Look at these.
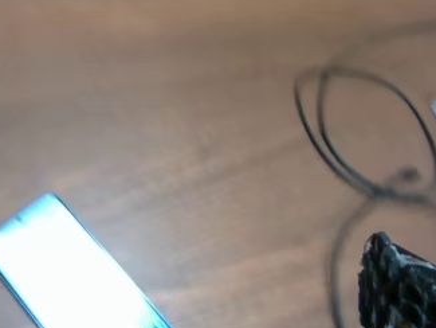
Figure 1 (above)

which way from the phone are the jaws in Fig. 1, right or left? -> right
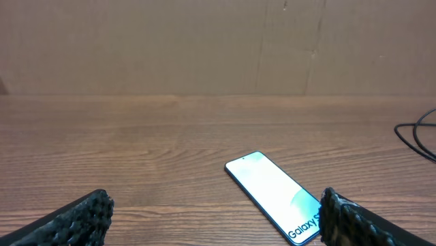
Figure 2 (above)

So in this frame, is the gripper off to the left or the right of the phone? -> left
